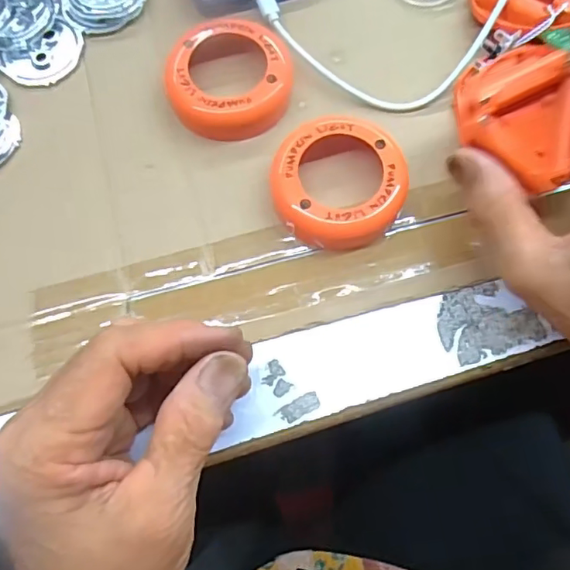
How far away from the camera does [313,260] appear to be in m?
0.272

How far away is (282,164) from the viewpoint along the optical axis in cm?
26.7

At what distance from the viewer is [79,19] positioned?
31.5 centimetres

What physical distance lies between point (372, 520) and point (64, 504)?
267 millimetres

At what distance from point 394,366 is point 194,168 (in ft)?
0.485

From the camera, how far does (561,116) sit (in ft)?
0.822

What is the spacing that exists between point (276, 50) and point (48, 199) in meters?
0.143

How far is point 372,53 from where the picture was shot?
30.5 centimetres

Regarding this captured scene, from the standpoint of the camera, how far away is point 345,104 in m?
0.298

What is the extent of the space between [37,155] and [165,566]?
0.220 metres

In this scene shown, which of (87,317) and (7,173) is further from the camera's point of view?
(7,173)

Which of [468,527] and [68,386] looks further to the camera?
[468,527]

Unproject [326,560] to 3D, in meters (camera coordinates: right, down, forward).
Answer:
(0.028, 0.183, 0.361)

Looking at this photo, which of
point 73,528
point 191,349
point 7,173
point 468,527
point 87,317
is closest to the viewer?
point 73,528

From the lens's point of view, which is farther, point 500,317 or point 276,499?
point 276,499

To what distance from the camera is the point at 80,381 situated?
185 mm

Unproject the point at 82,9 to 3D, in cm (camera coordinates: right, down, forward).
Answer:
(-11.8, -16.0, 31.6)

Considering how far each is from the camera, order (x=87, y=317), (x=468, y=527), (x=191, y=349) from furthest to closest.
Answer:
(x=468, y=527) → (x=87, y=317) → (x=191, y=349)

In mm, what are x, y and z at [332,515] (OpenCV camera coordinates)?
(34, 164, 388)

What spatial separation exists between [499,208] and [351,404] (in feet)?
0.355

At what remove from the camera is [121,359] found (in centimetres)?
18.8

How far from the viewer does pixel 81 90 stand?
30.6 cm

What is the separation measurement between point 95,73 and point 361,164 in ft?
0.525
